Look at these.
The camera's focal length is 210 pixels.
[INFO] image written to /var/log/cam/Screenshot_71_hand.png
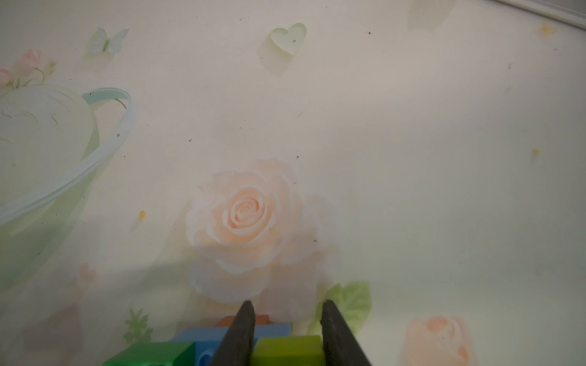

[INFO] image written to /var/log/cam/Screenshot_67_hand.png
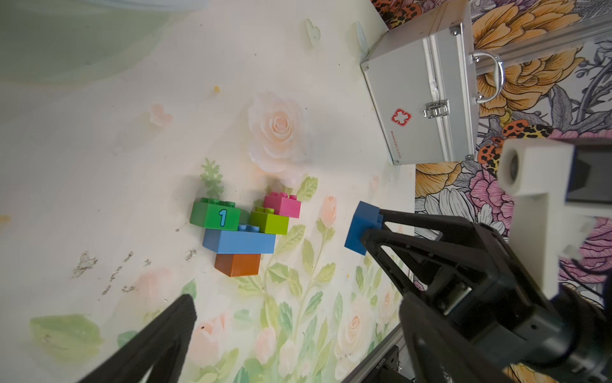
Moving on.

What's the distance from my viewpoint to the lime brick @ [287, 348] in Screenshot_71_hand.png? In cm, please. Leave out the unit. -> 7.8
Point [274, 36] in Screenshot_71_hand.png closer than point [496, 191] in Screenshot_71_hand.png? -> no
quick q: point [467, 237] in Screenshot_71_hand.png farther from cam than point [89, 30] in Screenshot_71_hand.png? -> no
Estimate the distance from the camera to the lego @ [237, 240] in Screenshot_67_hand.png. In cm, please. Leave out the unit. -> 20.0
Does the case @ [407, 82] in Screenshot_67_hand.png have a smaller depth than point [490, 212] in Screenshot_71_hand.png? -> no
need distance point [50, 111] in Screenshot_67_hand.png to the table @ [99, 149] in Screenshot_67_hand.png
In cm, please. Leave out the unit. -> 3.1
